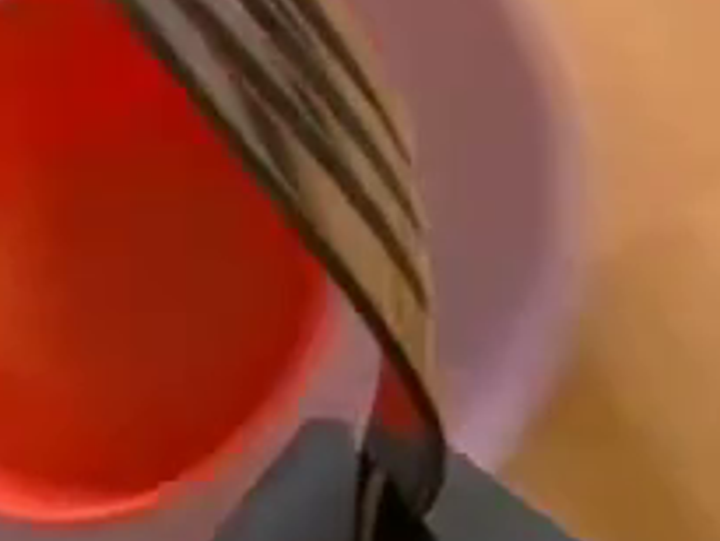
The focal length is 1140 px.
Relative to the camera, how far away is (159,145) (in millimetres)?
360

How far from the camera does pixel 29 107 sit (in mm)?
343

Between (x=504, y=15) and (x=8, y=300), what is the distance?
0.574 feet

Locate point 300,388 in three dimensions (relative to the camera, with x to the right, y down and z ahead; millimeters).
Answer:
(-15, 29, 281)

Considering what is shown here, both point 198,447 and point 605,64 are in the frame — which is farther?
point 605,64

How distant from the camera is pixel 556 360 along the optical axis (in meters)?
0.347

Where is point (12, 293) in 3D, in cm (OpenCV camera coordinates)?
(-11.1, 0.7, 35.3)

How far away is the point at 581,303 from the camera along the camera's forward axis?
35.0cm

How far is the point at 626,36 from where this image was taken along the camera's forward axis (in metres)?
0.366

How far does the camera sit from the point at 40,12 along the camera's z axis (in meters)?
0.316

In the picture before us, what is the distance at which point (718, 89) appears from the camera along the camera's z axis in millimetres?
357

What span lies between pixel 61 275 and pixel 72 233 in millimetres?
14

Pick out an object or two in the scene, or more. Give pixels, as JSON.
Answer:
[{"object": "silver fork", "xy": [261, 8]}]

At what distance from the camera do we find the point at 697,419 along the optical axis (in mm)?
338

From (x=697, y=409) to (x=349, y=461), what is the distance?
263 mm

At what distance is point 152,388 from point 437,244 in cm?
9.8
